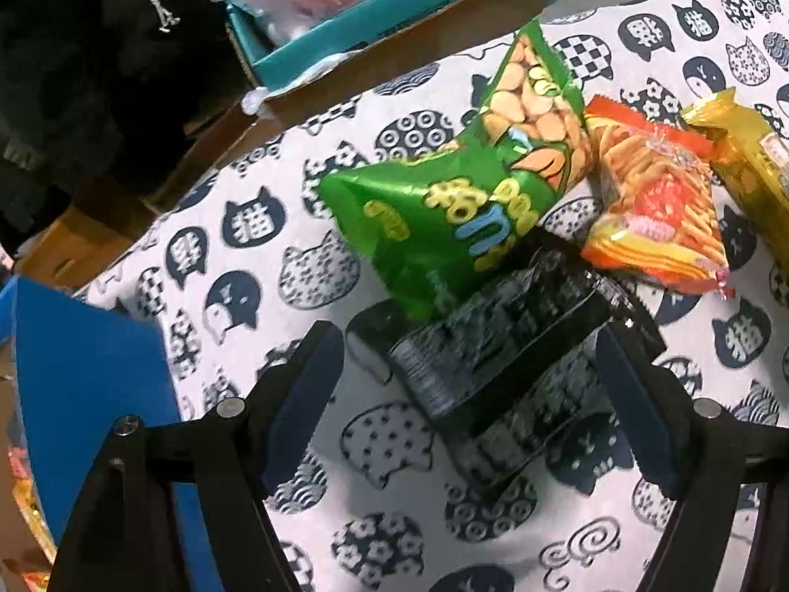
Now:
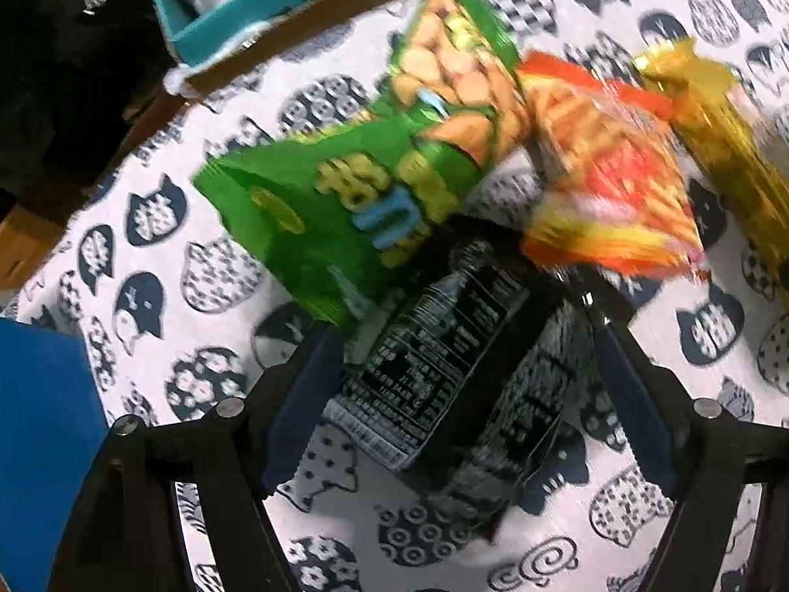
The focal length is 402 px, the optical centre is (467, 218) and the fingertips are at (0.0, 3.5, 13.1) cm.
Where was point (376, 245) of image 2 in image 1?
[471, 253]
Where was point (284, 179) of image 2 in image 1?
[394, 195]
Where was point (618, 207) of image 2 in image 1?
[660, 229]
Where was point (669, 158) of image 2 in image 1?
[704, 190]
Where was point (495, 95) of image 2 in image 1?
[568, 134]
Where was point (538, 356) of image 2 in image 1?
[580, 353]
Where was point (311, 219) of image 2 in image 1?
[416, 229]
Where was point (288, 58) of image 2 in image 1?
[380, 92]
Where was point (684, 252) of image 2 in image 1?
[713, 269]
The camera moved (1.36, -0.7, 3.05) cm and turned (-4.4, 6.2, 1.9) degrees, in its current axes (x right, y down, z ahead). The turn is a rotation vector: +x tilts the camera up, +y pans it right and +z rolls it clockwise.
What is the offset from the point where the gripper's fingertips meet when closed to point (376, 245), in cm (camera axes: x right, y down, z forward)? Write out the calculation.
In image 1: (471, 253)
Lens distortion: small
Corrected for the turn = (471, 253) rotated by (4.4, -6.2, -1.9) degrees = (428, 223)
Disparity in x = 428 - 376 = 52 px
Pixels from centre = 428 - 467 = -39 px
Depth = (focal length * move right - pixels from centre * move ahead) / disparity = (402 * 1.36 - (-39) * 3.05) / 52 = (546.72 - (-118.95)) / 52 = 665.67 / 52 = 12.8 cm
Right of the camera = (x - centre x) * depth / focal length = (376 - 467) * 12.8 / 402 = -2.9 cm
Down from the camera = (y - centre y) * depth / focal length = (245 - 218) * 12.8 / 402 = 0.9 cm
Offset = (right, down, depth) - fingertips = (-2.9, 0.9, 12.8) - (0.0, 3.5, 13.1) = (-2.9, -2.6, -0.3) cm
Between the fingers? no
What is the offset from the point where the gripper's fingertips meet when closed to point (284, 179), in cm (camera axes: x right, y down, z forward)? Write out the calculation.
In image 1: (394, 195)
Lens distortion: too large to triangulate
Estimated depth ~ 11.4 cm
Right of the camera ~ -5.6 cm
Down from the camera ~ -1.2 cm
Offset = (right, down, depth) - fingertips = (-5.6, -1.2, 11.4) - (0.0, 3.5, 13.1) = (-5.6, -4.7, -1.7) cm
Between the fingers? no
